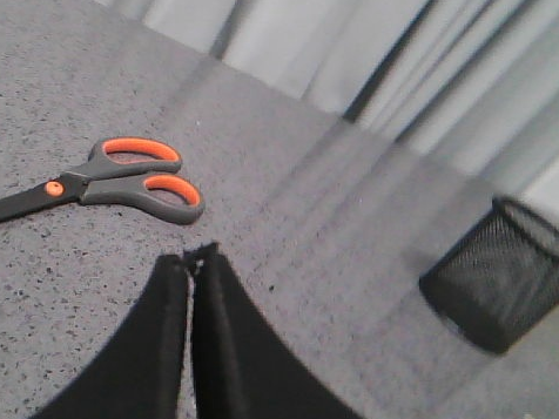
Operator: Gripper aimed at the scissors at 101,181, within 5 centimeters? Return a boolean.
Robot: False
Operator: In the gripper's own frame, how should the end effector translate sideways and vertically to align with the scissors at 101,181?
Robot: Left: 5.3 centimeters, then down: 7.8 centimeters
